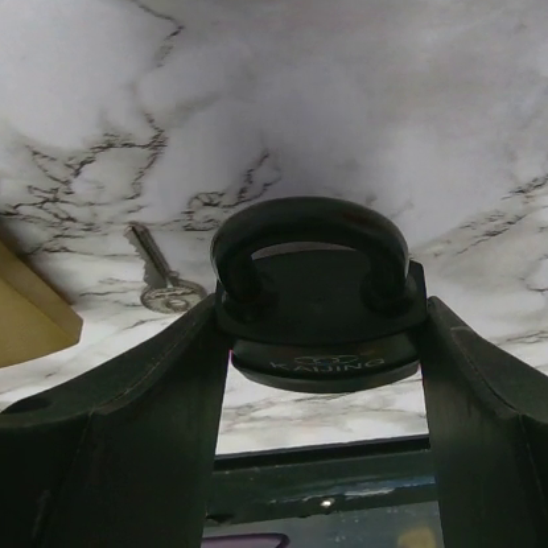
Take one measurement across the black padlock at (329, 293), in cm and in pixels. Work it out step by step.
Actual size ≈ 5.3 cm
Opposite edges: (216, 303), (424, 285)
Size in the image = √((424 − 216)² + (303 − 285)²) = 209 px
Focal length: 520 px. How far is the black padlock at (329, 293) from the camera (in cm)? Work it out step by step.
Distance = focal length × actual size ÷ size in the image = 520 × 5.3 ÷ 209 = 13.2 cm
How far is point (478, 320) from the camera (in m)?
0.200
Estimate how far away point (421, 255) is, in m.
0.163
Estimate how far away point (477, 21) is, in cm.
10.4
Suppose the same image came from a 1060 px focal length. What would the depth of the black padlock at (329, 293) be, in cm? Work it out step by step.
Distance = focal length × actual size ÷ size in the image = 1060 × 5.3 ÷ 209 = 26.9 cm
